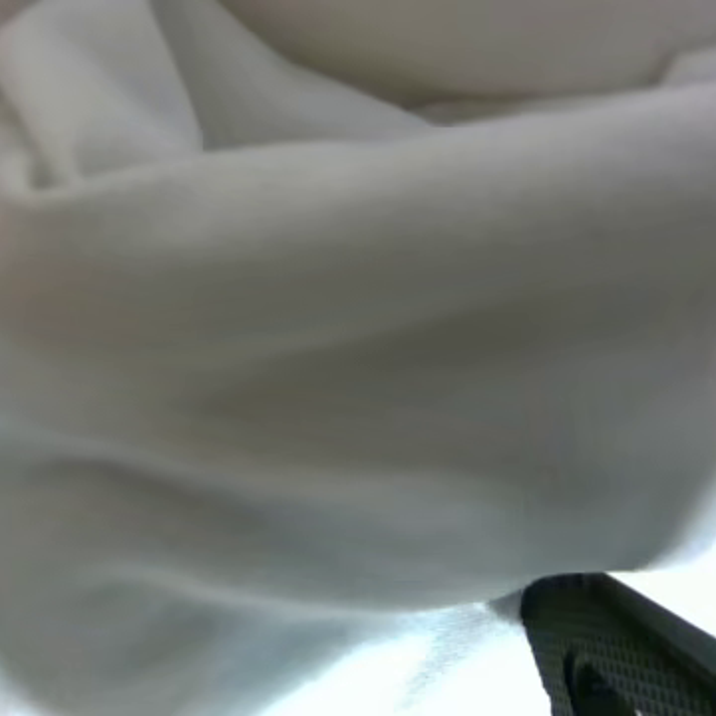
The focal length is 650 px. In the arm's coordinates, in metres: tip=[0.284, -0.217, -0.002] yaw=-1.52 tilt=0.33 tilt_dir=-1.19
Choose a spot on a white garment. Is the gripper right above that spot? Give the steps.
White garment: pixel (360, 364)
Where the gripper would land: (265, 587)
Offset right in the image ≈ 0.004 m
Offset up in the image ≈ 0.041 m
Image right, in the arm's axes = (cos(yaw), sin(yaw)) = (cos(-1.52), sin(-1.52)) = (0.051, -0.999)
Image up, in the arm's axes = (-sin(yaw), cos(yaw)) = (0.999, 0.051)
Move = offset right · image right + offset up · image up = 0.004 · (0.051, -0.999) + 0.041 · (0.999, 0.051) = (0.041, -0.002) m
New position = tip + move = (0.284, -0.217) + (0.041, -0.002) = (0.325, -0.219) m
Length of the move = √(0.041² + (-0.002)²) = 0.041 m
Lined up (within 0.02 m)? 0.041 ≥ 0.02, so no
